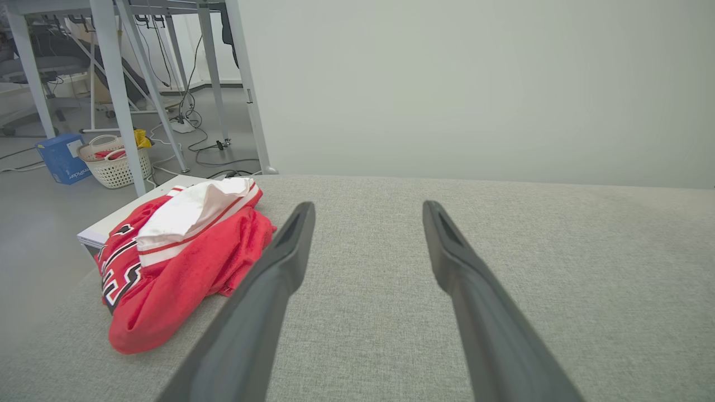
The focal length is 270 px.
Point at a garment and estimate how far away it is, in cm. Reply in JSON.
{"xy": [192, 266], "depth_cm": 23.5}
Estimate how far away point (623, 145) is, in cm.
57.6
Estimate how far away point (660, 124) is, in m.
0.540
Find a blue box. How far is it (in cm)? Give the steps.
Location: (68, 168)
Opposite edges: (57, 136), (73, 182)
Apparent span = sqrt((73 - 57)^2 + (182 - 136)^2) = 49 px
Actual span: about 21.4 cm
Depth = focal length * actual span / apparent span = 270 * 21.4 / 49 = 117.9 cm
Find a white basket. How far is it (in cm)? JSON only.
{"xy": [110, 171], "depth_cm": 113.6}
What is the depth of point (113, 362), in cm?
21.2
